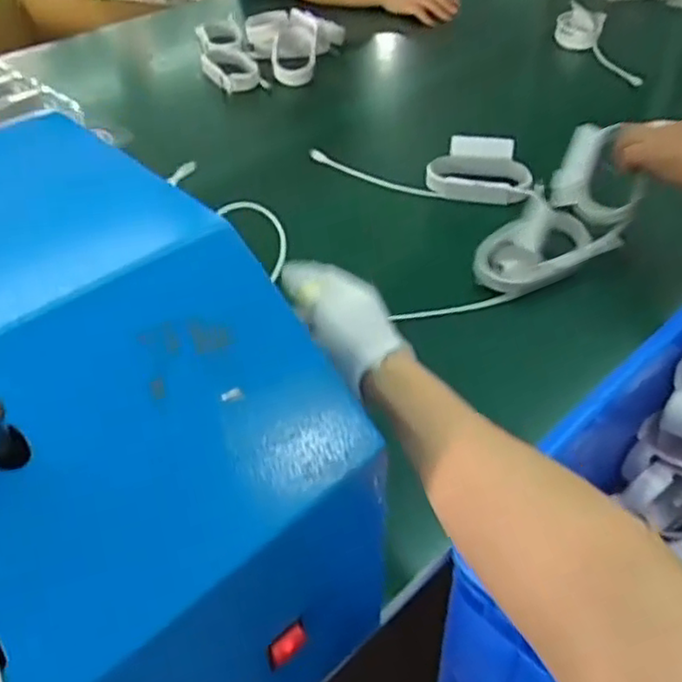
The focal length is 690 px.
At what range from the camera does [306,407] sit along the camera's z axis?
333 mm

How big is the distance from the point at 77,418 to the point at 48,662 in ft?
0.315

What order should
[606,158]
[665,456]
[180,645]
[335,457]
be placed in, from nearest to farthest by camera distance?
1. [180,645]
2. [335,457]
3. [665,456]
4. [606,158]

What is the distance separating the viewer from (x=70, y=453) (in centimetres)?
28.9

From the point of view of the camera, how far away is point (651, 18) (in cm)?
144.3

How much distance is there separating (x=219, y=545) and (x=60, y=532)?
0.066 m

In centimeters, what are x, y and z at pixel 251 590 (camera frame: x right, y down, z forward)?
(-4.2, 11.7, 32.0)

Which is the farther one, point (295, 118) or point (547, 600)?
point (295, 118)

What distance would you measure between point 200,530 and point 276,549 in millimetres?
38

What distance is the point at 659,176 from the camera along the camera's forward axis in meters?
0.774

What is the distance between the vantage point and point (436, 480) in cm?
41.7

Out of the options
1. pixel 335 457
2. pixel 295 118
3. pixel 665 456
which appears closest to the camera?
pixel 335 457

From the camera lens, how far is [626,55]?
1525 mm

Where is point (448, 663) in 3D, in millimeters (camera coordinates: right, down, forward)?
(101, 303, 640)

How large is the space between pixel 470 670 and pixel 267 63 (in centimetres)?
96.3

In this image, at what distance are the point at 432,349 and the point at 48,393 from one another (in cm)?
51.9

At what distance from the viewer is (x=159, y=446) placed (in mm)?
306

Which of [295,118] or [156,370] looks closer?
[156,370]

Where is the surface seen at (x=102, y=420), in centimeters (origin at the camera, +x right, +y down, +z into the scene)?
(-10.3, 3.4, 29.8)

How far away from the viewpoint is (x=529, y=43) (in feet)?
5.727

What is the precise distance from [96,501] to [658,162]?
2.301 feet

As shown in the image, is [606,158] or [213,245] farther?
[606,158]

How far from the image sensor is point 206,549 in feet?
0.992
